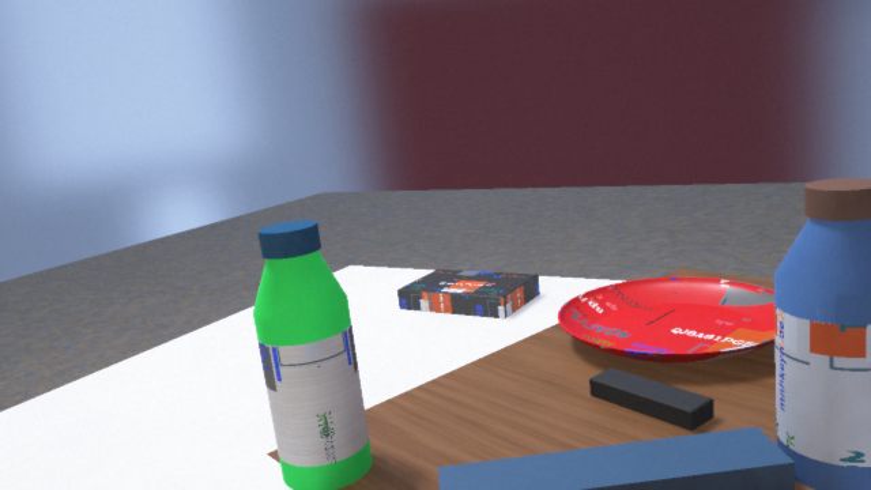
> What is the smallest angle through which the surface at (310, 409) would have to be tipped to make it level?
90 degrees
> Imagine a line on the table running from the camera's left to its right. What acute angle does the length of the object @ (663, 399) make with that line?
53 degrees
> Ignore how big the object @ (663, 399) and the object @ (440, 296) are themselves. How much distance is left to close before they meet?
16 cm
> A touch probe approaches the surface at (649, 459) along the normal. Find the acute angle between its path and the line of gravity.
0 degrees
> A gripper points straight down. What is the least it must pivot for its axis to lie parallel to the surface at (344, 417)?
0 degrees
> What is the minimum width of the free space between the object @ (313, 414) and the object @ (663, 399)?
14 cm
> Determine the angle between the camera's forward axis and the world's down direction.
77 degrees
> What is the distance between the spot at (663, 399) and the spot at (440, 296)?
26 cm
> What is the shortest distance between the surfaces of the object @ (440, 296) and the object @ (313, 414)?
22 cm
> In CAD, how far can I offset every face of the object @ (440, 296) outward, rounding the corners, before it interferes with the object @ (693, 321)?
6 cm
